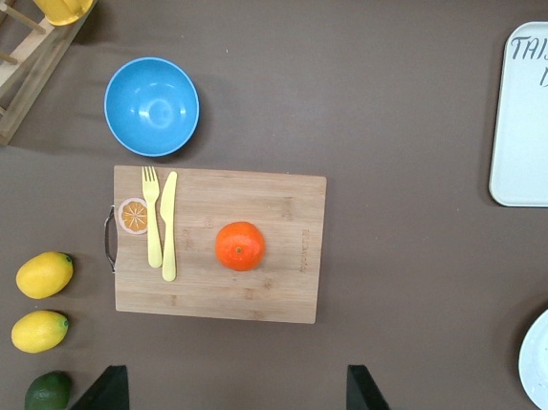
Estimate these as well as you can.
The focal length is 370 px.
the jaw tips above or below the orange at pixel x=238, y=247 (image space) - Below.
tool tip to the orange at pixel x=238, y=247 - 14.4 inches.
